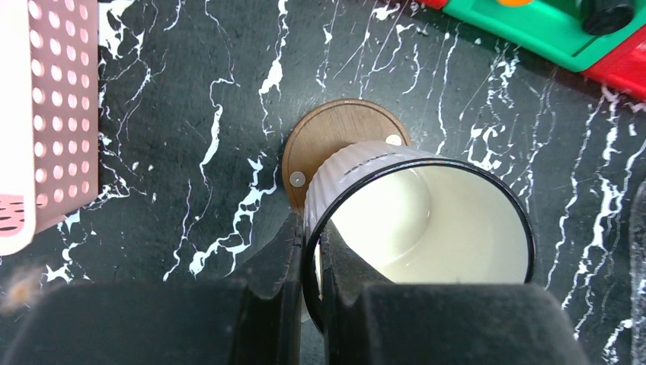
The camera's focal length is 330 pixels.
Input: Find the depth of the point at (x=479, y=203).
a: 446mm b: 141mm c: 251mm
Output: b
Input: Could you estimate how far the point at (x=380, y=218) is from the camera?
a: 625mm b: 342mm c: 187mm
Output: c
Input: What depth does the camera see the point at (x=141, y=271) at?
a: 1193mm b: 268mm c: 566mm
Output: b
